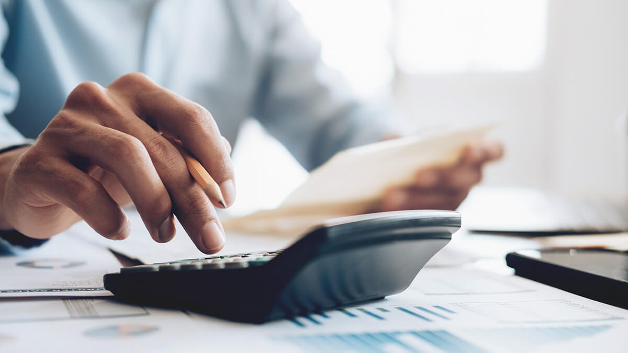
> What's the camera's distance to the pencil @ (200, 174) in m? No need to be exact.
0.35 m
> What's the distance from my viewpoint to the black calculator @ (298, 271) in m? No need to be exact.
0.27 m
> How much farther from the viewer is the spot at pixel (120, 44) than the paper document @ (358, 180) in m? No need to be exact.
0.23 m
